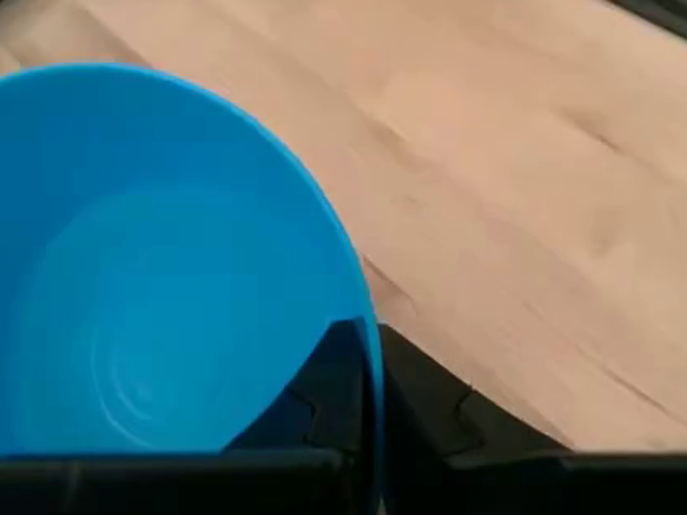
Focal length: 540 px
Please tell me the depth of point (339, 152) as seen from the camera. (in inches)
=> around 8.6 inches
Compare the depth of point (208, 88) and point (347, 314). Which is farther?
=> point (208, 88)
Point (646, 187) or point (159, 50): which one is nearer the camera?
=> point (646, 187)
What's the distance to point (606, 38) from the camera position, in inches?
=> around 8.7 inches
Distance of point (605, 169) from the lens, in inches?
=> around 7.8 inches
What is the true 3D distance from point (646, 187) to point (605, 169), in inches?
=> around 0.6 inches
